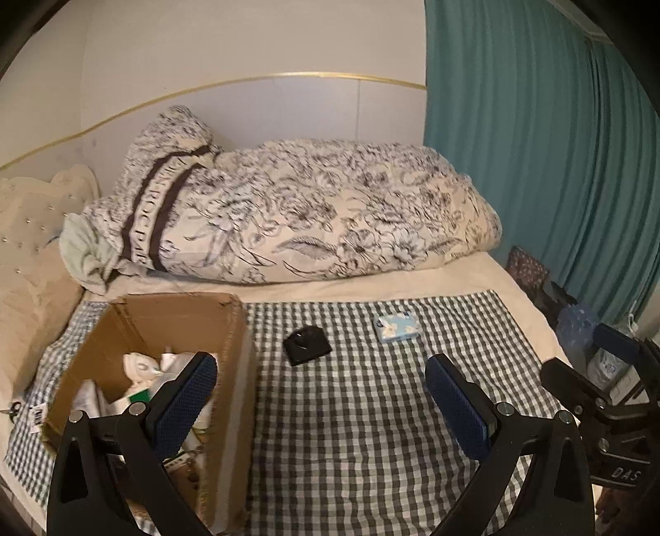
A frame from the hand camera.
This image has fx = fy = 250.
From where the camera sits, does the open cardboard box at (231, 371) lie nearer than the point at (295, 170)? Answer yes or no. yes
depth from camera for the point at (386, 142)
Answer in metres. 1.056 metres
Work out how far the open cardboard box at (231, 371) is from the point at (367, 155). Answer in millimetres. 736 millimetres
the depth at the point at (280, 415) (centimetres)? 32.5 centimetres
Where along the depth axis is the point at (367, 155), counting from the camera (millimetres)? 726 millimetres
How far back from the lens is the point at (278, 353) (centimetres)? 41.6 centimetres
